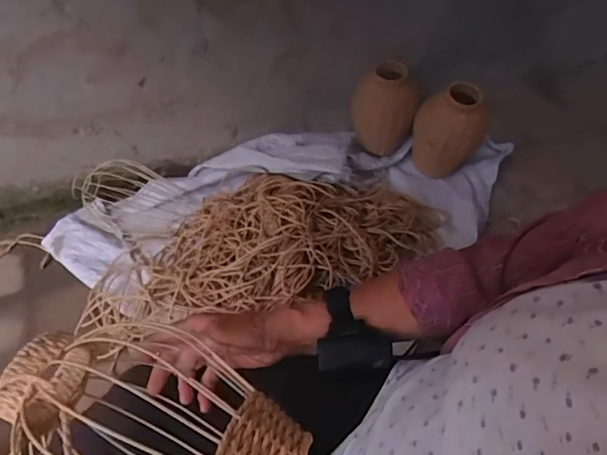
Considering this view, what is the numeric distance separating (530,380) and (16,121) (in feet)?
3.740

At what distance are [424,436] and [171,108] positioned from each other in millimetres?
1048

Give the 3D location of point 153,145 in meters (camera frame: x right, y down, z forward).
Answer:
(-0.397, -0.219, 1.230)

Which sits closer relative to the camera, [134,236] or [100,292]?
[100,292]

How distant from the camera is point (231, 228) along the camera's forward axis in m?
1.138

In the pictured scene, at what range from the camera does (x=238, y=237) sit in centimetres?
110.2

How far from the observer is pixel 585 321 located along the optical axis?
243 mm

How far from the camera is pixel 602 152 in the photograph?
1.416 m

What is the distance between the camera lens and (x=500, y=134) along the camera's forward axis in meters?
1.432

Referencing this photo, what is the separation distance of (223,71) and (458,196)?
744 mm

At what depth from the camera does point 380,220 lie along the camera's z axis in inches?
45.56

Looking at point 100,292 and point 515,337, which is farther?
point 100,292

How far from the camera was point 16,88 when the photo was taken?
0.982 m

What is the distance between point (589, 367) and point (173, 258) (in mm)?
965

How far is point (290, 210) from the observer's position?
1122mm

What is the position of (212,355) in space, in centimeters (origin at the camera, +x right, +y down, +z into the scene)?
(-8.4, 11.9, 42.8)

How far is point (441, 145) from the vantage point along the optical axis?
125.8cm

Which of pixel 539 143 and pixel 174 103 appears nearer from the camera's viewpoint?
pixel 174 103

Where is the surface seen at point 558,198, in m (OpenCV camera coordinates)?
(0.768, -0.087, 1.392)

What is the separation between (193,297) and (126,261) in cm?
24.1

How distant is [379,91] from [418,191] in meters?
0.303

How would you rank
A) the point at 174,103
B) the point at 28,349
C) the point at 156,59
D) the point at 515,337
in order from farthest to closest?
the point at 174,103 → the point at 156,59 → the point at 28,349 → the point at 515,337

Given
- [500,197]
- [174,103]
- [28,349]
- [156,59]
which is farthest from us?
[500,197]
